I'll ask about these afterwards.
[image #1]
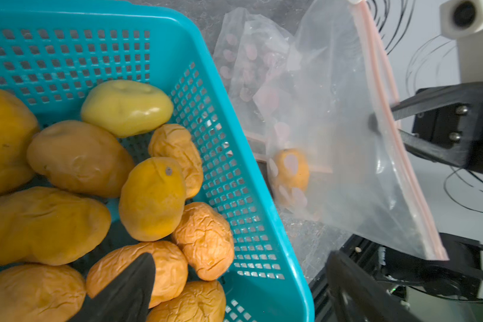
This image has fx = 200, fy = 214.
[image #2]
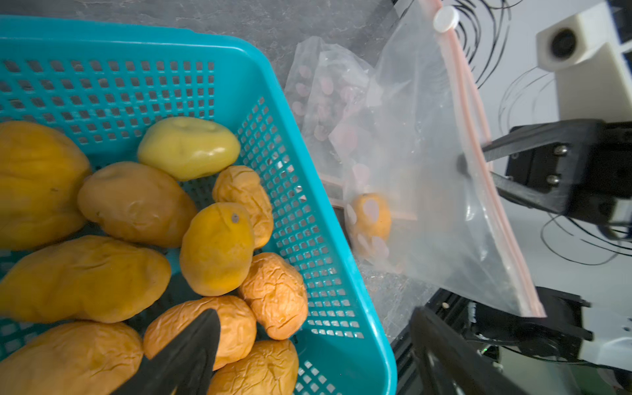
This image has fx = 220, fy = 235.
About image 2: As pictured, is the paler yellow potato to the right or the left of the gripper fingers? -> Left.
